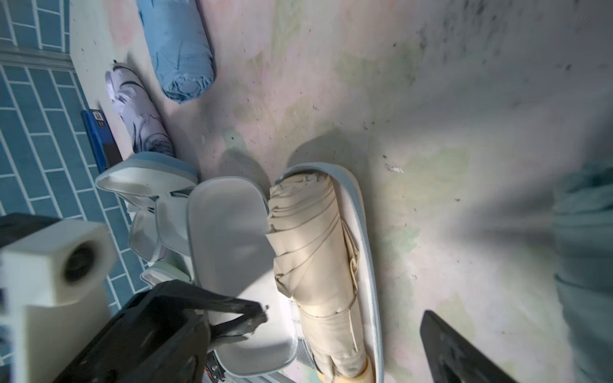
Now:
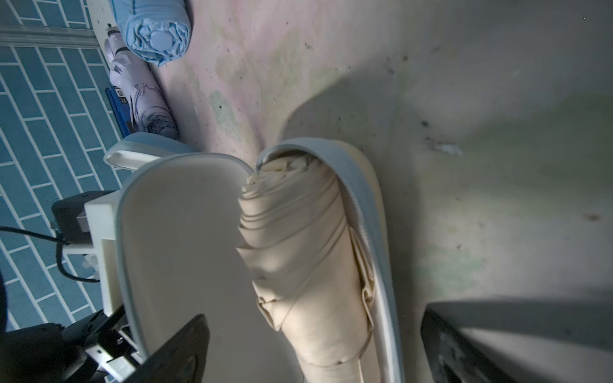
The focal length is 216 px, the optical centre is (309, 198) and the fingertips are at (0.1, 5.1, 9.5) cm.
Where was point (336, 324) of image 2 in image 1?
[335, 281]
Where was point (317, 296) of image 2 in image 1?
[326, 260]
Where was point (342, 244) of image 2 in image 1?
[337, 229]
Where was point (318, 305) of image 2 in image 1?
[324, 267]
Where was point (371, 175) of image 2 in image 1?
[357, 185]
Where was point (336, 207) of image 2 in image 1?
[334, 204]
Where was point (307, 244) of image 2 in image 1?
[320, 225]
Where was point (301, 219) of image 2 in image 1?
[315, 210]
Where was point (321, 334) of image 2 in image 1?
[325, 289]
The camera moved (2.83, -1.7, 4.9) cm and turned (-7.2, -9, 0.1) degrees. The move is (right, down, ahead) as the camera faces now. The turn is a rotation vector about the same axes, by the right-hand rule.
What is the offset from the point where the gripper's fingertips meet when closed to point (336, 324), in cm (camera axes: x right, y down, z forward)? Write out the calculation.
Match in image 1: (335, 281)
Lens distortion: small
With the camera's turn undone = (335, 281) rotated by (7.2, 9, -0.1) degrees = (369, 253)
Parallax in y = 253 − 324 = -71 px
Pixels from centre = 253 − 198 = 55 px
Depth = (focal length × move down − pixels from centre × move ahead) / parallax = (216 × (-1.7) − 55 × 4.9) / (-71) = (-367.2 − 269.5) / (-71) = -636.7 / (-71) = 9.0 cm
Right of the camera ≈ 1.1 cm
Down from the camera ≈ 4.9 cm
Offset = (right, down, depth) − fingertips = (1.1, 4.9, 9.0) − (0.1, 5.1, 9.5) = (1.0, -0.2, -0.5) cm
Between the fingers? yes
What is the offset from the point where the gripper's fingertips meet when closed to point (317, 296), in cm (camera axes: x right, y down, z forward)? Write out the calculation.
Match in image 1: (326, 260)
Lens distortion: small
With the camera's turn undone = (326, 260) rotated by (7.2, 9, -0.1) degrees = (360, 233)
Parallax in y = 233 − 296 = -63 px
Pixels from centre = 233 − 198 = 35 px
Depth = (focal length × move down − pixels from centre × move ahead) / parallax = (216 × (-1.7) − 35 × 4.9) / (-63) = (-367.2 − 171.5) / (-63) = -538.7 / (-63) = 8.6 cm
Right of the camera ≈ 0.3 cm
Down from the camera ≈ 3.6 cm
Offset = (right, down, depth) − fingertips = (0.3, 3.6, 8.6) − (0.1, 5.1, 9.5) = (0.2, -1.5, -0.9) cm
Between the fingers? maybe
